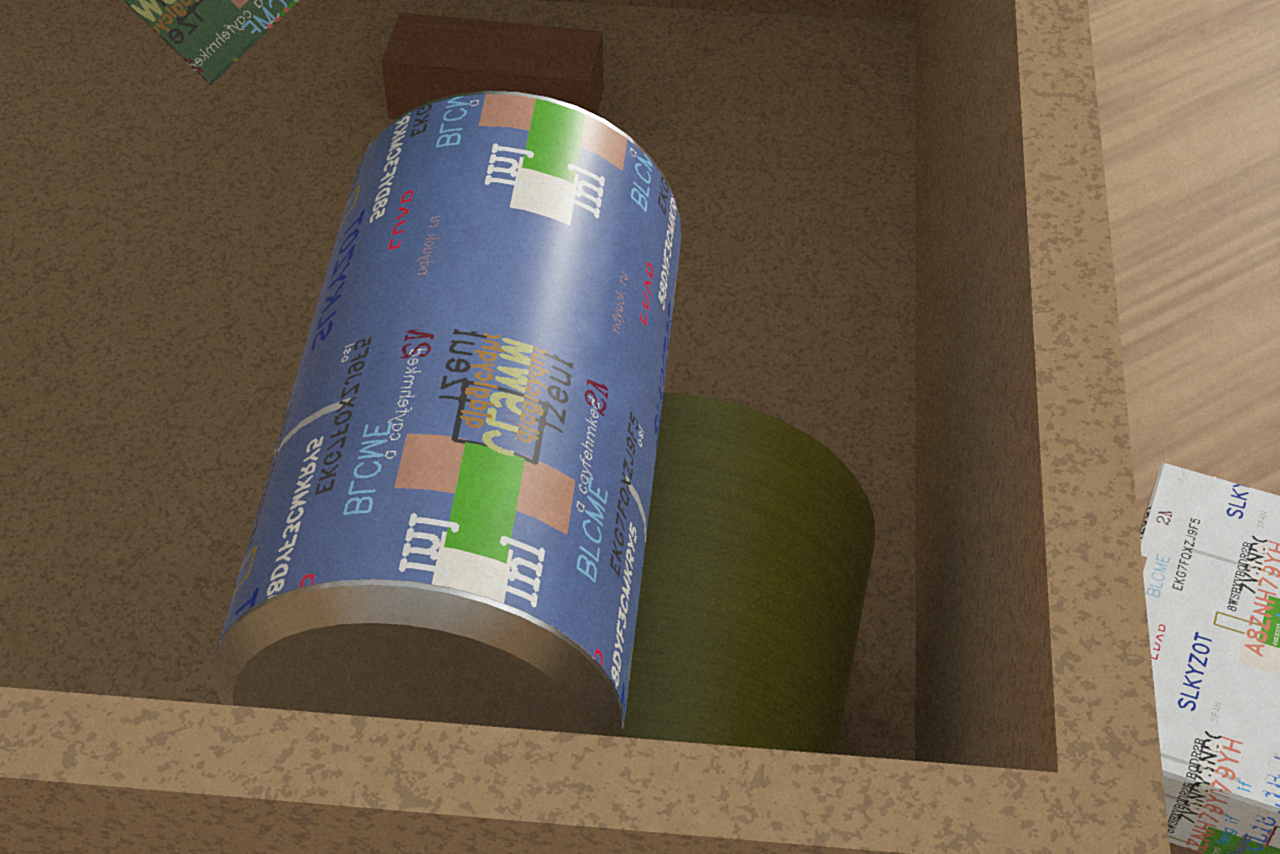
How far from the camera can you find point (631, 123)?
57.3 cm

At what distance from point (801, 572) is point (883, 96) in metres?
0.251

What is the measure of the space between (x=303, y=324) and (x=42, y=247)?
0.275ft

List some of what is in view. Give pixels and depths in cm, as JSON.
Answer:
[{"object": "block", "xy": [489, 61], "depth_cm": 55.7}]

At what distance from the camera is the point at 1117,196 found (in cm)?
55.5

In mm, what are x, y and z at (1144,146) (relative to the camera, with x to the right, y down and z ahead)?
(152, -84, 569)

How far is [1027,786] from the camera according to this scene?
0.234 m

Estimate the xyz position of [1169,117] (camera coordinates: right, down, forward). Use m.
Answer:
(0.162, -0.095, 0.578)

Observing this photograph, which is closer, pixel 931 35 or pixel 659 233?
pixel 659 233

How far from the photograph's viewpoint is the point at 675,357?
509mm

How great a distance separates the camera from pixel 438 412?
0.985ft

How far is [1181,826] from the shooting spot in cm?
41.0

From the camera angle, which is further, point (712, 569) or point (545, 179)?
point (712, 569)

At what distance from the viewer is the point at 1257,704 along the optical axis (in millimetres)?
410

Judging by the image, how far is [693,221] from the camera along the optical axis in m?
0.544

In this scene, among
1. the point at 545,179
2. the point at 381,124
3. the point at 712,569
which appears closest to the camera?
the point at 545,179

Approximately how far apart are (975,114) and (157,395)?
9.12 inches

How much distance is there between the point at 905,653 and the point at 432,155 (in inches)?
6.96
